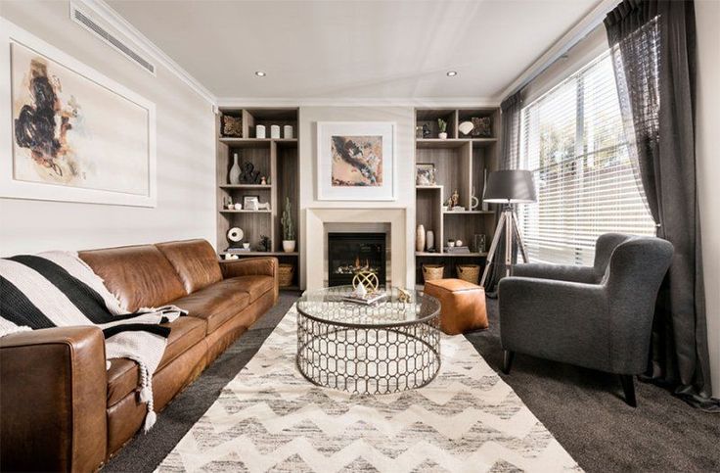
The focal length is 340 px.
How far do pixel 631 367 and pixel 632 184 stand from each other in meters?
1.34

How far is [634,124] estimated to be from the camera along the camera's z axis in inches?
84.4

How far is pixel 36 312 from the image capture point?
5.02 feet

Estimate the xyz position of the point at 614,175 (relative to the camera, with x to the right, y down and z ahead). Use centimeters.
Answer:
(194, -46, 256)

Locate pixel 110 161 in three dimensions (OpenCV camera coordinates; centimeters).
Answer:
(-192, -58, 259)

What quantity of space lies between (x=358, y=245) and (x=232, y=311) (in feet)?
7.92

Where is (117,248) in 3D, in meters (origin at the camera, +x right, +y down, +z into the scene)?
(-1.81, 0.09, 2.53)

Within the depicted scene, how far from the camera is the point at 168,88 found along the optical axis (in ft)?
11.3

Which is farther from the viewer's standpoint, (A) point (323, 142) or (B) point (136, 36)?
(A) point (323, 142)

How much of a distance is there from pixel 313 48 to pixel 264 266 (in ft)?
7.27

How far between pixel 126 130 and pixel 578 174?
12.8 feet

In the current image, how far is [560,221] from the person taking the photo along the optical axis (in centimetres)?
329

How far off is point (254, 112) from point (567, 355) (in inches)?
178

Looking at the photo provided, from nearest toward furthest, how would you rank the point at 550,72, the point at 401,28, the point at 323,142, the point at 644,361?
1. the point at 644,361
2. the point at 401,28
3. the point at 550,72
4. the point at 323,142

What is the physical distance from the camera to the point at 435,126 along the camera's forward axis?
492 centimetres

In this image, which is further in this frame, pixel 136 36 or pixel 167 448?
pixel 136 36

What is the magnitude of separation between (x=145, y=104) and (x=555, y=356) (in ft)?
12.2

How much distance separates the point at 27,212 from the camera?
1975 mm

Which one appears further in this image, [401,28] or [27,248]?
[401,28]

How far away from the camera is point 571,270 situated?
2482 mm

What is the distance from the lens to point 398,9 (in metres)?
2.58

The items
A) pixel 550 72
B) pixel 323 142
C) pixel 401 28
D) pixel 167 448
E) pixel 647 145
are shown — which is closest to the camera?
pixel 167 448

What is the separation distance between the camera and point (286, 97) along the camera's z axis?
4.39 m
